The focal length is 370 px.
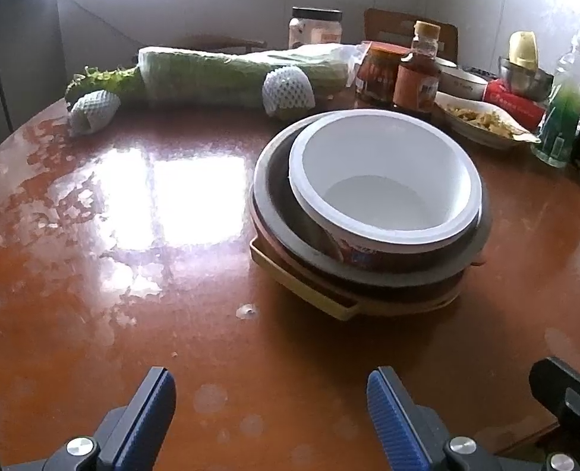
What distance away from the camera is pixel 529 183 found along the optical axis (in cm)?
40.2

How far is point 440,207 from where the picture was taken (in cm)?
21.5

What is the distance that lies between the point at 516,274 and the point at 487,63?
1.256 metres

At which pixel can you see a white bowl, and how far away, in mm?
(382, 186), 241 mm

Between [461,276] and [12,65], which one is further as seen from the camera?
[12,65]

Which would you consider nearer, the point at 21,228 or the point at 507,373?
the point at 507,373

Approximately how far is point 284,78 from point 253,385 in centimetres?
35.5

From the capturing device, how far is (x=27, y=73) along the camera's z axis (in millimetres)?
801

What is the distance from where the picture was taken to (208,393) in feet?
0.553

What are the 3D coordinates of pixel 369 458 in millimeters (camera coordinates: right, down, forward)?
(39, 104, 147)

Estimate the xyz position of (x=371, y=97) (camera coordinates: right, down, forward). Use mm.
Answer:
(128, -220, 539)

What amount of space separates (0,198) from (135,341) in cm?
26.3

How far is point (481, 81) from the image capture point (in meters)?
0.629

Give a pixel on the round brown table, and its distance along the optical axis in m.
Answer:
[87,266], 0.231 m

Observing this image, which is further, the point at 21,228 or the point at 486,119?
the point at 486,119

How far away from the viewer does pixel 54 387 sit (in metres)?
0.157

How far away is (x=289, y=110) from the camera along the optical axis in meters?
0.420

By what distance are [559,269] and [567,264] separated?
0.019 m

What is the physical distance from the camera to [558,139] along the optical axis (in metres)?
0.441
